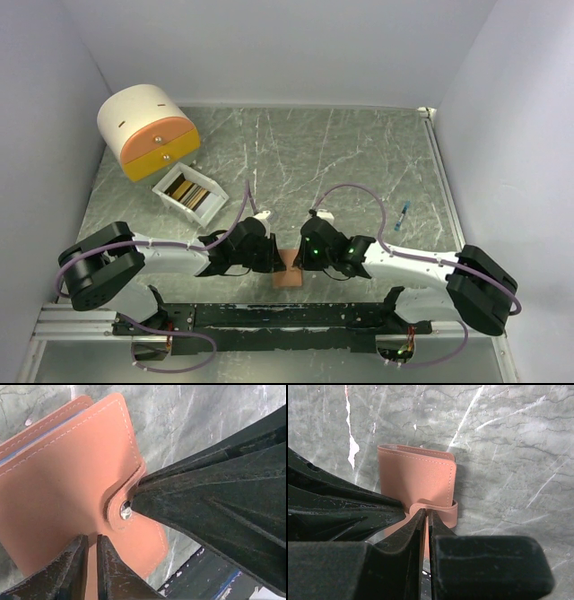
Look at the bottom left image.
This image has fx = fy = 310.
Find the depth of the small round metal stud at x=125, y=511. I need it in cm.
15 cm
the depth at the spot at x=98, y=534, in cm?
15 cm
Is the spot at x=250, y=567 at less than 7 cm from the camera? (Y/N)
N
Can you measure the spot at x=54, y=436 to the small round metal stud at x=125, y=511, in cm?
5 cm
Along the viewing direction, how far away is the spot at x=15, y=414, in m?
0.13 m
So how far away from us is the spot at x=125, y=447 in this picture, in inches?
6 in
